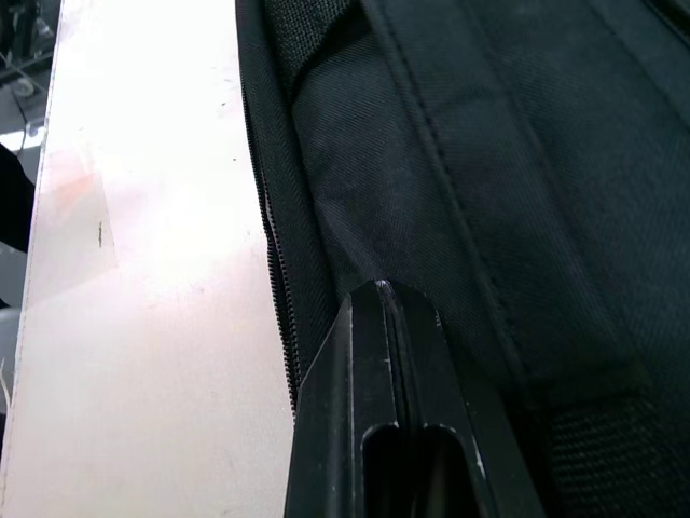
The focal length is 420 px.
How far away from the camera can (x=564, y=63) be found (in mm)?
104

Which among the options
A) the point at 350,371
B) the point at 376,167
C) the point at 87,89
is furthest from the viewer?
the point at 87,89

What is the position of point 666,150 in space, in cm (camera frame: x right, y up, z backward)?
(6.9, 2.3, -9.0)

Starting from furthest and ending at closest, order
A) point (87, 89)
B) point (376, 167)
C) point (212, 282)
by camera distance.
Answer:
point (87, 89)
point (212, 282)
point (376, 167)

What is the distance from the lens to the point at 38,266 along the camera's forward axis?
185 mm

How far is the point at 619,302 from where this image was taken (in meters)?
0.076

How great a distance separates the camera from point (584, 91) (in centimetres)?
10.0

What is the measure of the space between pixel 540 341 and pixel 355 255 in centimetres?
4.5

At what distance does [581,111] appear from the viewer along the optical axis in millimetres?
97

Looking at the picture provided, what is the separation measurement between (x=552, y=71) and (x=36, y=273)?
0.690 feet

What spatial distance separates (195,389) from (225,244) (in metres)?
0.053

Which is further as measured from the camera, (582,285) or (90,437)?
(90,437)

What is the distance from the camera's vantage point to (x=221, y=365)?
0.462 ft

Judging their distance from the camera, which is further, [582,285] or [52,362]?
[52,362]

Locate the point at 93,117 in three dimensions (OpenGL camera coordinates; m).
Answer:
(-0.130, 0.073, -0.216)

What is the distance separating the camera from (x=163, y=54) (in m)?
0.220

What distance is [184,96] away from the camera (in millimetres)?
203

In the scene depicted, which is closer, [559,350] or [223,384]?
[559,350]

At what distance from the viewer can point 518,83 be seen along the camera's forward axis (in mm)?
101

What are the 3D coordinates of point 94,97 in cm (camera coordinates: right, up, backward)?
(-13.3, 8.5, -22.2)

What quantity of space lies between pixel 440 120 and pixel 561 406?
0.065m

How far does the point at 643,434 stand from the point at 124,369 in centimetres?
15.2

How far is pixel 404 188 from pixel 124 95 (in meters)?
0.186
